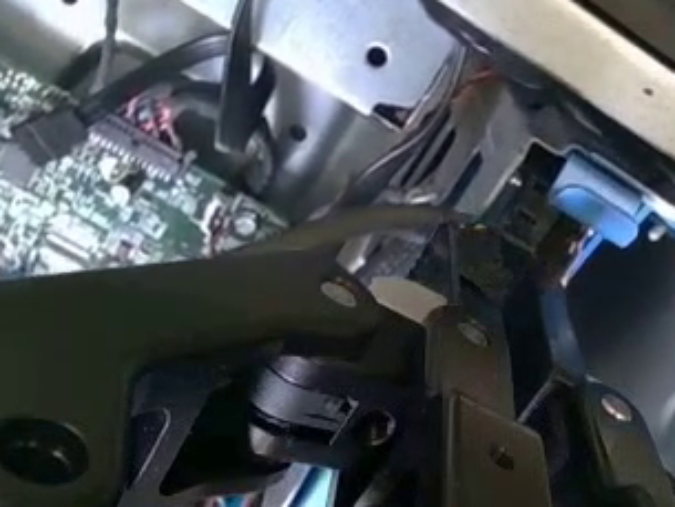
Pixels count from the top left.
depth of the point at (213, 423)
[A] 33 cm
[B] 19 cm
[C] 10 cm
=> C
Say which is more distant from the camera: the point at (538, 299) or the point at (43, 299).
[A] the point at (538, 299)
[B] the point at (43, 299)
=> A
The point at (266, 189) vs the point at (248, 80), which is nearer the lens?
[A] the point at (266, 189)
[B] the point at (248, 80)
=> B
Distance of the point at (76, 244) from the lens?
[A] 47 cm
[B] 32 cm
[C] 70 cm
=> B
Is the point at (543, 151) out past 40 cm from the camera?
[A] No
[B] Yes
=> A
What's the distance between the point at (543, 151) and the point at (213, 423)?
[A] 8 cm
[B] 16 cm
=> A
